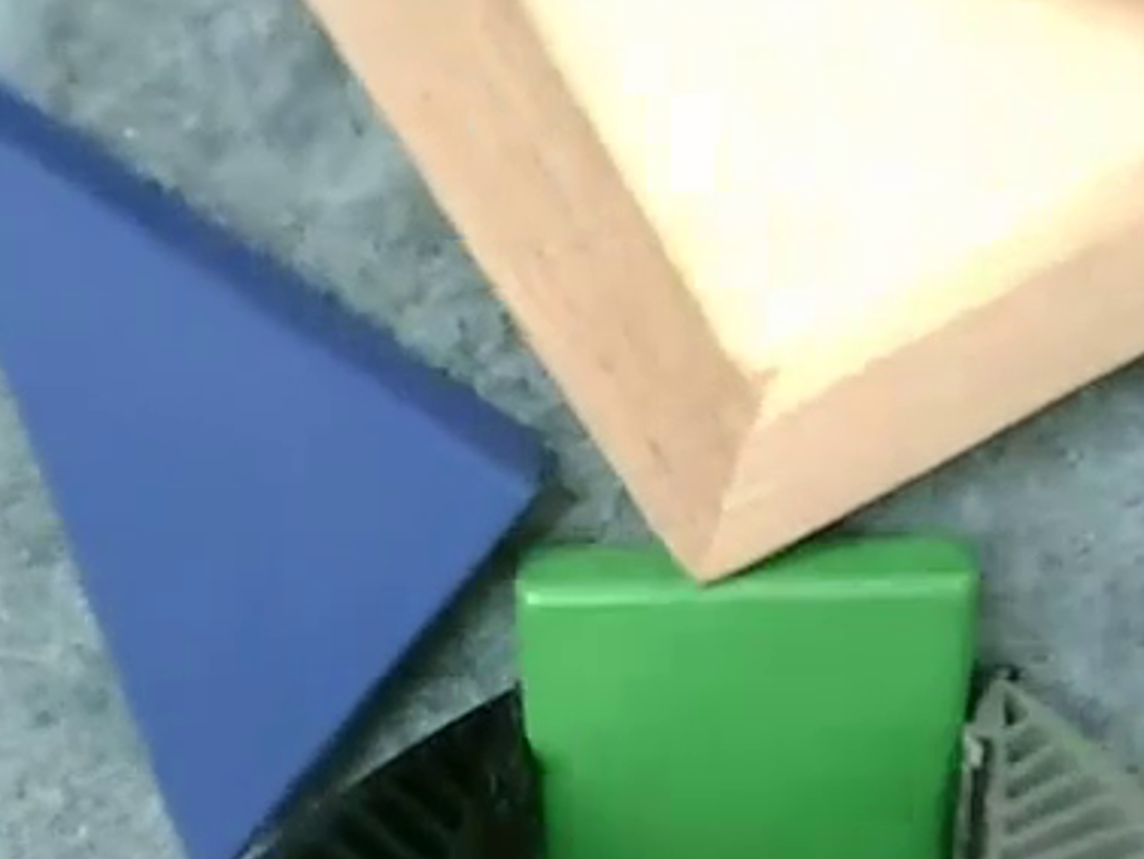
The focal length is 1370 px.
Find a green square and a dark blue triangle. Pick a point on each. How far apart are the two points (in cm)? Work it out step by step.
Green square: pixel (744, 729), depth ~ 10.7 cm
Dark blue triangle: pixel (229, 502), depth ~ 9.5 cm
Offset in the image plane ~ 4.1 cm
Depth offset = 10.7 - 9.5 = 1.2 cm
Straight-line distance = sqrt(offset in the image plane**2 + depth offset**2) = sqrt(4.1**2 + 1.2**2) = 4.3 cm
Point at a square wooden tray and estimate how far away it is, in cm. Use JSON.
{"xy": [562, 259], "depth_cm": 9.1}
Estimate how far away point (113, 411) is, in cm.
9.1
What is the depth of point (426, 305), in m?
0.101
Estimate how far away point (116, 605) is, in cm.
9.9
